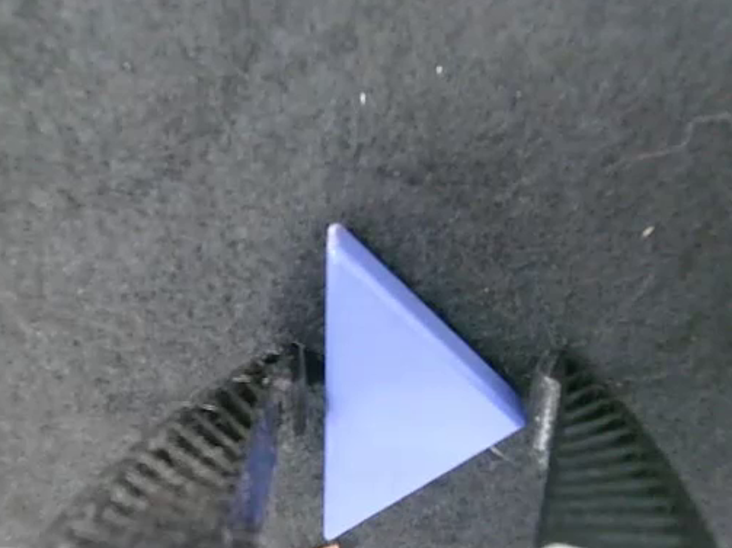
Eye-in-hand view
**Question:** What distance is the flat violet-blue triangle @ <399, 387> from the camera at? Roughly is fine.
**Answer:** Measured from the camera, the flat violet-blue triangle @ <399, 387> is 11cm away.

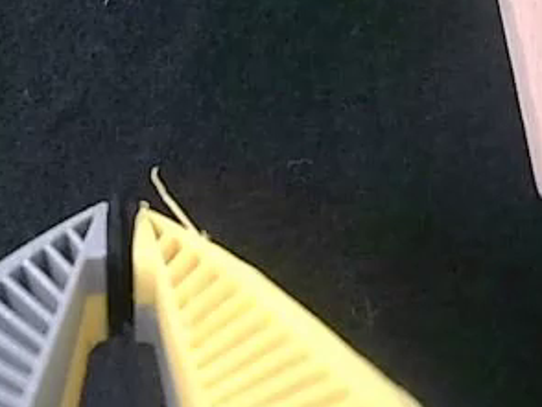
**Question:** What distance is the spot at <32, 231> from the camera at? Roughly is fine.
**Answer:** Measured from the camera, the spot at <32, 231> is 16cm away.

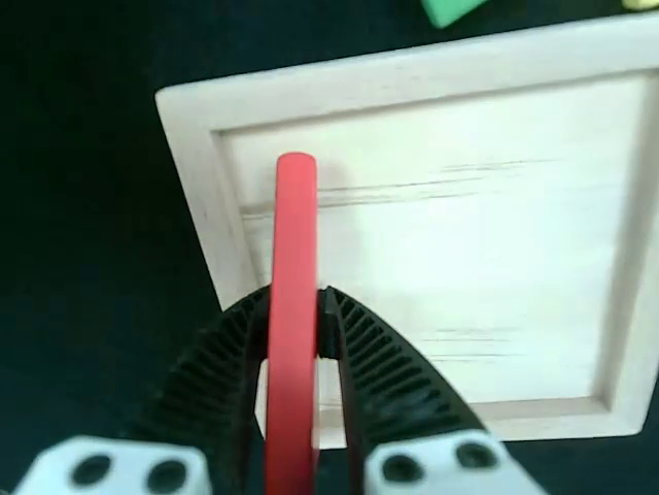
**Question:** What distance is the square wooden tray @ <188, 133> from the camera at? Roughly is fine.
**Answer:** Measured from the camera, the square wooden tray @ <188, 133> is 12cm away.

